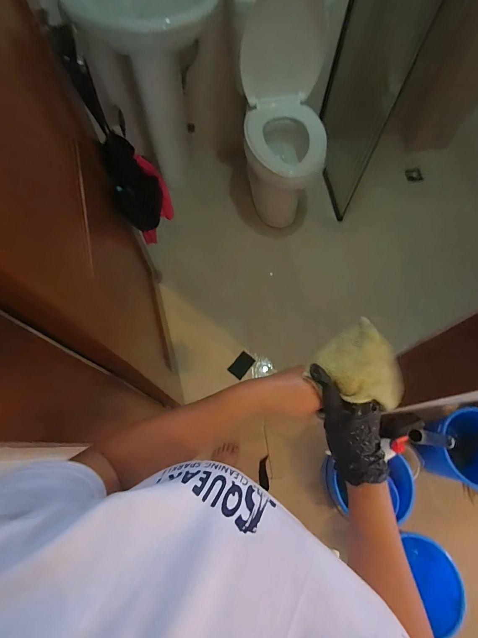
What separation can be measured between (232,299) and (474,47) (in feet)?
5.000

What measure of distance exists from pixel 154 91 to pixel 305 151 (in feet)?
2.141

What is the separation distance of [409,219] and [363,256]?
0.833 feet

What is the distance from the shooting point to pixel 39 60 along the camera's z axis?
1.790ft

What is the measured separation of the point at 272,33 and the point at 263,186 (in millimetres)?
555

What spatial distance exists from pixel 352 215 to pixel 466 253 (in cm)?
52.6

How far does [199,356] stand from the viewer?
1.532m

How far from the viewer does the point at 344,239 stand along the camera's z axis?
1591 millimetres

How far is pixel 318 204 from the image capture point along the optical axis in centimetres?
157.6

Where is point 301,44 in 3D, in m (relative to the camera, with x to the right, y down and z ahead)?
(0.233, -1.022, 1.180)

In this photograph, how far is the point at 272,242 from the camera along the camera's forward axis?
164.0 cm

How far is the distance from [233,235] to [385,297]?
0.796 m

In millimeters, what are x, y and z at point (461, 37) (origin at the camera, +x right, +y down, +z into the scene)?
(968, -1228, 1383)

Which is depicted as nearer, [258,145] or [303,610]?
[303,610]

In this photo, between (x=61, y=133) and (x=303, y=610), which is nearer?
(x=303, y=610)

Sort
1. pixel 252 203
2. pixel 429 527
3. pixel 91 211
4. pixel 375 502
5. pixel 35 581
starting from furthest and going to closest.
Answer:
1. pixel 252 203
2. pixel 429 527
3. pixel 91 211
4. pixel 375 502
5. pixel 35 581

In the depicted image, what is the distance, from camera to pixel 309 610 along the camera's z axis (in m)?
0.193

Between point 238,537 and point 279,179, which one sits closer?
point 238,537

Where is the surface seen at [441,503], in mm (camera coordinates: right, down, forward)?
(734, 667, 1148)

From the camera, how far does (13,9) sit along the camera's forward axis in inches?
18.63

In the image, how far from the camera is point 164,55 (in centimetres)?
114.1

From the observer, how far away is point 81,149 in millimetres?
697

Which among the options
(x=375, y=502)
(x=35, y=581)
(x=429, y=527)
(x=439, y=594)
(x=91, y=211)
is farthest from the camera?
(x=429, y=527)
